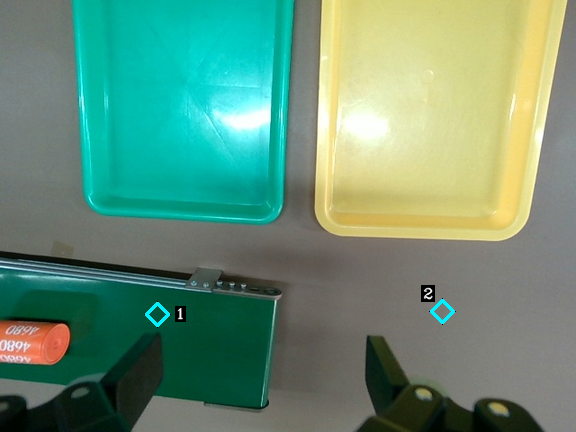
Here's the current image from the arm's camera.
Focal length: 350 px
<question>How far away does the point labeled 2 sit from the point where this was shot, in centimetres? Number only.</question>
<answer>48.1</answer>
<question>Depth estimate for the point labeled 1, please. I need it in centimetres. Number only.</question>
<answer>41.9</answer>
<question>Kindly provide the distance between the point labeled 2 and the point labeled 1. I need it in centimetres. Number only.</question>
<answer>37.8</answer>
